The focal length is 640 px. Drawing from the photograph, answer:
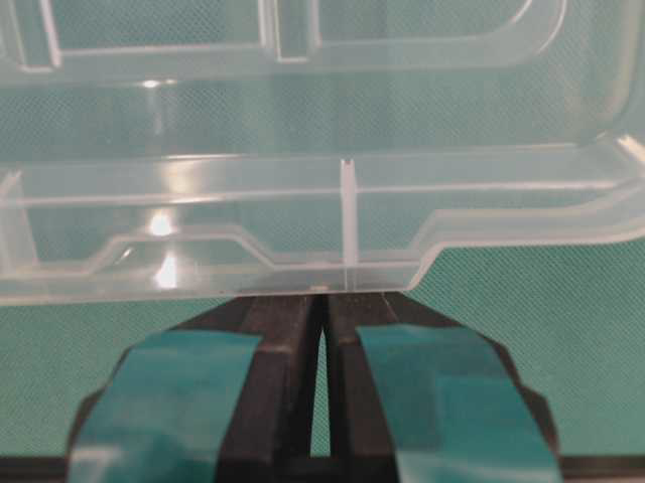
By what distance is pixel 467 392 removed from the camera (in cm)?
7.4

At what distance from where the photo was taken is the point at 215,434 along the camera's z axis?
6.8 cm

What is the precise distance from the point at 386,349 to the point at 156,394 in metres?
0.030

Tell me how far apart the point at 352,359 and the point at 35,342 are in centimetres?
17.0

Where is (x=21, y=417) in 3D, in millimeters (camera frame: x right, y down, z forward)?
(-105, 65, 231)

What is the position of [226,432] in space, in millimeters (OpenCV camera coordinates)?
(-9, 21, 68)

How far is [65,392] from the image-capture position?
8.97 inches

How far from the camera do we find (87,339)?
0.719ft

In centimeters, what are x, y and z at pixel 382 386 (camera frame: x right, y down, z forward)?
(0.8, 1.8, 7.6)

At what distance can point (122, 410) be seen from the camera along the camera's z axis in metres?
0.071

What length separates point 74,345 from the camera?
220mm

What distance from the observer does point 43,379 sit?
0.226m

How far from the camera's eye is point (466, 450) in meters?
0.065

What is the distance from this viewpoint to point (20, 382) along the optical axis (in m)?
0.226
